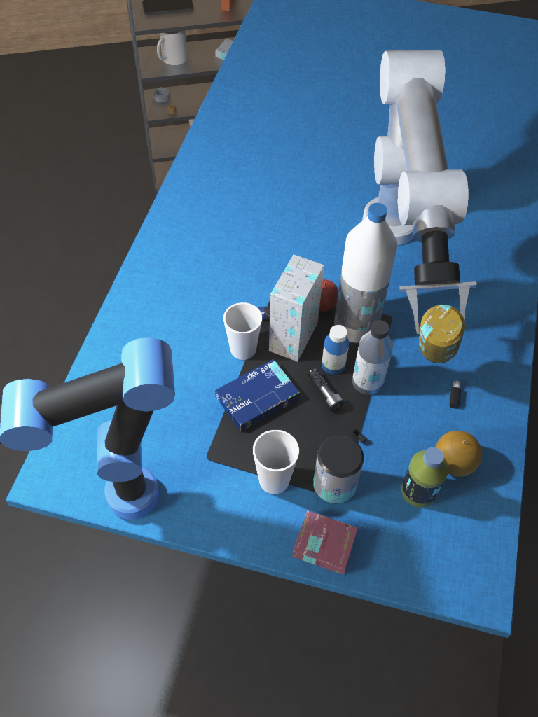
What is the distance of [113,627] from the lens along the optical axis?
2005mm

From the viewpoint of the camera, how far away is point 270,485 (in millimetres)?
1249

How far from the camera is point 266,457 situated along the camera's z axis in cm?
127.8

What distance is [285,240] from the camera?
5.304 ft

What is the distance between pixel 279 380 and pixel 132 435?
1.281 feet

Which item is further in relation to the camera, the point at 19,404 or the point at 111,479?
the point at 111,479

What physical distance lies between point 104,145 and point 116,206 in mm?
355

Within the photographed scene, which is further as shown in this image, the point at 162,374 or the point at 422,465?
the point at 422,465

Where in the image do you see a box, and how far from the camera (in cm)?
(295, 307), 130.7 cm

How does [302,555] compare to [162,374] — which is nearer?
[162,374]

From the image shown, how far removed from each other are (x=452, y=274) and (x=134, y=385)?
60.0cm

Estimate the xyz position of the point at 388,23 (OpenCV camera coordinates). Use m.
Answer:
(0.326, -0.915, 2.077)

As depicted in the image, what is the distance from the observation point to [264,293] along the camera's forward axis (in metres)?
1.534

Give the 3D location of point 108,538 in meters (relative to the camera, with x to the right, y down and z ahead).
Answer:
(-0.453, 0.507, 2.144)

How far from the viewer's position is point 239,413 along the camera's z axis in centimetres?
134.3

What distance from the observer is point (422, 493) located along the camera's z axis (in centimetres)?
123.5

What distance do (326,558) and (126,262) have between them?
0.746 m

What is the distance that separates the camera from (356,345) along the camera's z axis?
1461 mm
